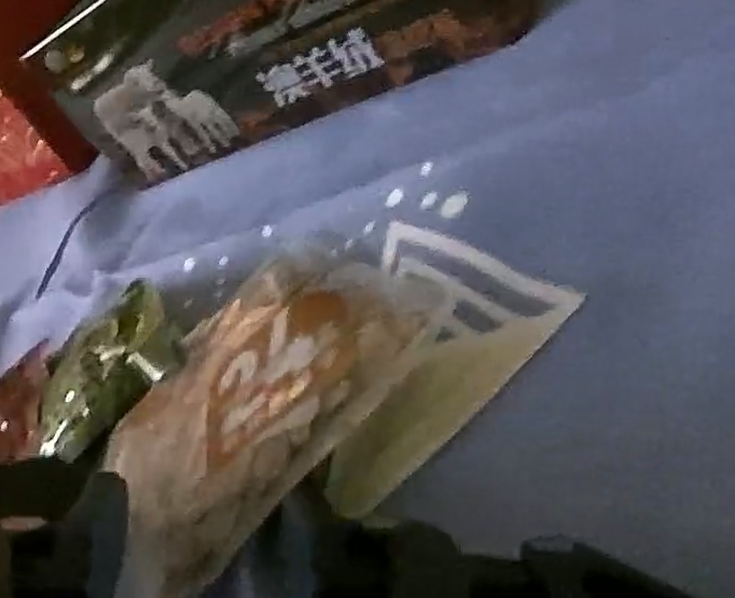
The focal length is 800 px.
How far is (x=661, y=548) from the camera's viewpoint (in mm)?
114

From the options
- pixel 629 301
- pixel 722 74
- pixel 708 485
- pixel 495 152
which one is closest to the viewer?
pixel 708 485

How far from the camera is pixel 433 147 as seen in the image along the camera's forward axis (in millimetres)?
228

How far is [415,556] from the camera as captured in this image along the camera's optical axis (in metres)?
0.09

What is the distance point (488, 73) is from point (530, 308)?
109 mm

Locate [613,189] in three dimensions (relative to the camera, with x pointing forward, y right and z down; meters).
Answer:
(0.172, 0.055, -0.024)

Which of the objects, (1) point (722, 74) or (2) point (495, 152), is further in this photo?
(2) point (495, 152)

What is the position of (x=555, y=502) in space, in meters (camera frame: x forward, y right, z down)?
(0.131, 0.033, 0.034)

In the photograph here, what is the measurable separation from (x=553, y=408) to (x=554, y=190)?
0.195 ft

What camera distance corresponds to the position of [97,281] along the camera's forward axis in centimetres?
29.6

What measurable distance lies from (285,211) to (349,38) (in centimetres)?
6.6

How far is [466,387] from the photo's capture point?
160 millimetres

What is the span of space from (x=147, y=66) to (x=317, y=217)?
11.6 centimetres

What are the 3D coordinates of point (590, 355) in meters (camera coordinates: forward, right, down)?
(0.147, 0.042, 0.010)

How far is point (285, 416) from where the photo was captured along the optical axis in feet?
0.43

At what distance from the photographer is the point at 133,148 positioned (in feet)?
1.09

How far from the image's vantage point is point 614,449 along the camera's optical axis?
131 mm

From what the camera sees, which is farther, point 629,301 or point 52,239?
point 52,239

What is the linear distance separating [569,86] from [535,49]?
3.4 cm

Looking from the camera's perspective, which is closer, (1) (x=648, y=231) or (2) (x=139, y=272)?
(1) (x=648, y=231)

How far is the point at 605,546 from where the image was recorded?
0.394 feet

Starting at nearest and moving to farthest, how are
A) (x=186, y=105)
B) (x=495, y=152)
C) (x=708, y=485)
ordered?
(x=708, y=485)
(x=495, y=152)
(x=186, y=105)
